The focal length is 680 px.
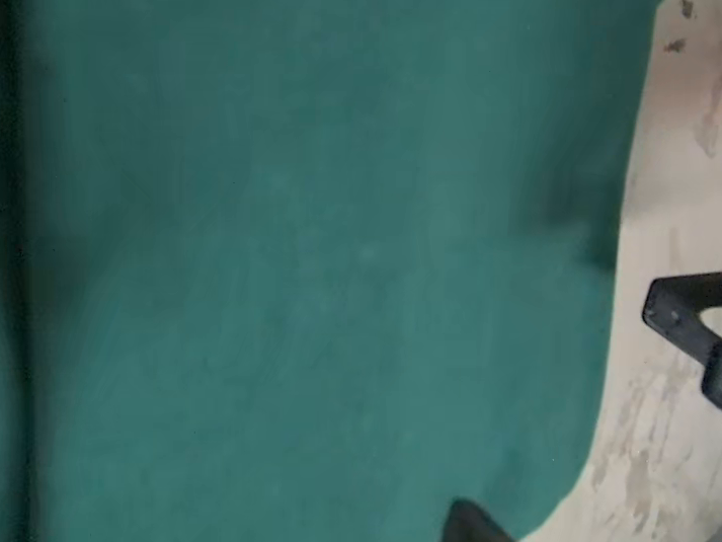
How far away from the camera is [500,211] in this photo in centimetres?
22.6

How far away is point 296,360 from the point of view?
16.8 centimetres

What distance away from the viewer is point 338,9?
0.15 metres

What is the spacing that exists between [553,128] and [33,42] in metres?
0.18

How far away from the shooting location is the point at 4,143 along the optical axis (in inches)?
4.27

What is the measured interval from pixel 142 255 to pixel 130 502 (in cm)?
4.8

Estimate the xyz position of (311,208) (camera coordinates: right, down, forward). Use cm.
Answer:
(-1.3, -1.4, 16.0)

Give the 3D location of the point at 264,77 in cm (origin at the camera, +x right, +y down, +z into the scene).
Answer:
(-2.1, -3.9, 14.1)

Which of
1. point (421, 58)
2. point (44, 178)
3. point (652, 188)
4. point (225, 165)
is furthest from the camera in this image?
point (652, 188)

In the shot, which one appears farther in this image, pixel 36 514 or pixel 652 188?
pixel 652 188

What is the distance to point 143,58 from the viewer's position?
0.12m

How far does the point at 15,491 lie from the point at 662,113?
1.076 ft

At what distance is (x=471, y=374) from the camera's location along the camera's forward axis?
0.23 metres

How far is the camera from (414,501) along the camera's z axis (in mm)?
225

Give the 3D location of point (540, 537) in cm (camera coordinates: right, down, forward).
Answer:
(7.1, 10.4, 35.0)

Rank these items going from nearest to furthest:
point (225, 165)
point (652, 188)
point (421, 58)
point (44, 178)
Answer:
1. point (44, 178)
2. point (225, 165)
3. point (421, 58)
4. point (652, 188)

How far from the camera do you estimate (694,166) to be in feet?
1.31

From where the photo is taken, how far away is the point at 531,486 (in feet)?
0.95

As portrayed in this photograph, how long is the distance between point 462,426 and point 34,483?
0.464ft

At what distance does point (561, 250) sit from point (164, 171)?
0.17 meters

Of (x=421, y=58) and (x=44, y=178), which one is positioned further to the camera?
(x=421, y=58)

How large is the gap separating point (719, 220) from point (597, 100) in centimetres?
21.4
